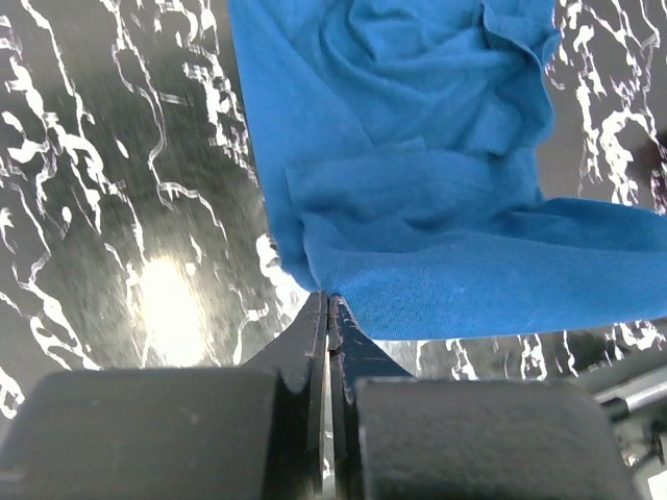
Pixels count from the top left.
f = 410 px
deeper object, the spot at pixel (309, 326) vs the spot at pixel (649, 449) = the spot at pixel (649, 449)
the spot at pixel (182, 261) depth value = 0.296 meters
camera range to the spot at pixel (539, 280) = 0.163 meters
lens-to-spot at pixel (466, 18) distance = 0.306 meters
the spot at pixel (309, 326) to the spot at pixel (466, 18) dist = 0.301 meters
Euclidean distance the spot at pixel (94, 242) to the spot at pixel (649, 449) = 0.514 meters
